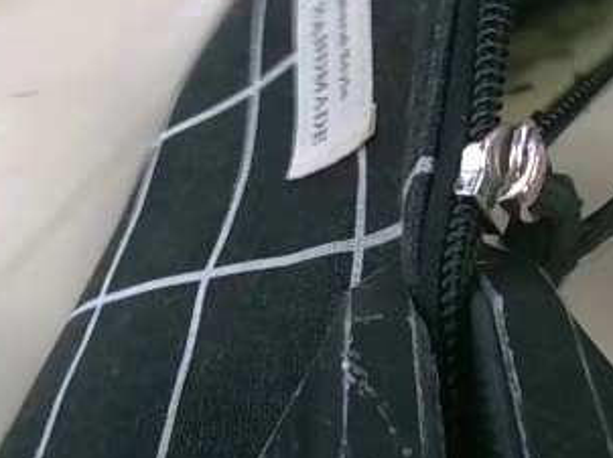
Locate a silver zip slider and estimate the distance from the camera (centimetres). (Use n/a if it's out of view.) <502, 169>, 8.3cm
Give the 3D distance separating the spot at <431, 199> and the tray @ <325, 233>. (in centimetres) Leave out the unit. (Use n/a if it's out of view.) n/a
